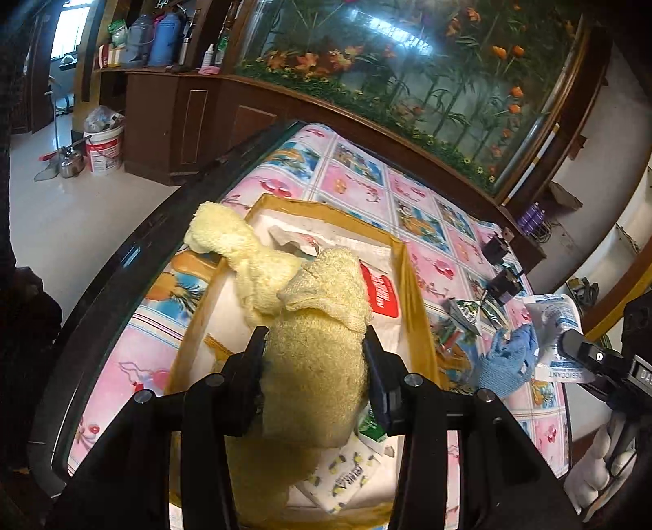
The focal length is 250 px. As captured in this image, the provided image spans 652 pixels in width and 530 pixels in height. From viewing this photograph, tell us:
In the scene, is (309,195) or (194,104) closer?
(309,195)

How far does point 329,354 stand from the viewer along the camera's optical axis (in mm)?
90

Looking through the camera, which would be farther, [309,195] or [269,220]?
[309,195]

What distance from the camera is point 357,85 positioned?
3.537ft

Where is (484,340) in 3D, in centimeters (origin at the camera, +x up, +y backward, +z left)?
(-11.3, -31.1, -26.5)

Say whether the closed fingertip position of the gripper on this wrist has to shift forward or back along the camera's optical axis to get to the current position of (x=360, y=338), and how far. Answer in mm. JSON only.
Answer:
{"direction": "back", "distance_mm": 29}

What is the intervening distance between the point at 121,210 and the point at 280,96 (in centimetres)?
108.0

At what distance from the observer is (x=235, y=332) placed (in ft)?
0.627

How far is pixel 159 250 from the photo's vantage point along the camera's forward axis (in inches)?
8.48

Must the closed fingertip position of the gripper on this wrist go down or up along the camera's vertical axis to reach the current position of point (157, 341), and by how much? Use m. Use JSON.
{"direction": "down", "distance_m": 0.022}

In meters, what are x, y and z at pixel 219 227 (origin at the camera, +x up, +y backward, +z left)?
(0.032, -0.193, 0.077)

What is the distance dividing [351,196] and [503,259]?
497mm

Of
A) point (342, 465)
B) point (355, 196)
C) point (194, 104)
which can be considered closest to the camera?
point (342, 465)

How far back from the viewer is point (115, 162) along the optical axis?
1.215 m

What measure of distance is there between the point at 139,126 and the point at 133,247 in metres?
1.502

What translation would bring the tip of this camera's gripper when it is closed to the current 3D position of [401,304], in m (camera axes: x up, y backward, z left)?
(-0.004, -0.124, -0.093)

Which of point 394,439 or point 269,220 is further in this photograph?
point 269,220

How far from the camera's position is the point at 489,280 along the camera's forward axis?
453 millimetres

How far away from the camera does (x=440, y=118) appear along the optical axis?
1113mm

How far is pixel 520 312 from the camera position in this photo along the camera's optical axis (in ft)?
1.399

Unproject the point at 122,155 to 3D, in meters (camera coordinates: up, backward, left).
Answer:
(0.778, -1.233, 1.327)

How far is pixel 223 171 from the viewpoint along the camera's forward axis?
13.42 inches

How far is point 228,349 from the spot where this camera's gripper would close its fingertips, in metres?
0.085

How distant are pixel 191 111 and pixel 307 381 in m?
1.526

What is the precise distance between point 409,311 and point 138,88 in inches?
66.21

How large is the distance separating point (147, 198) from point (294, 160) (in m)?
1.284

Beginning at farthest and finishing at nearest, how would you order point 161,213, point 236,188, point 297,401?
point 236,188, point 161,213, point 297,401
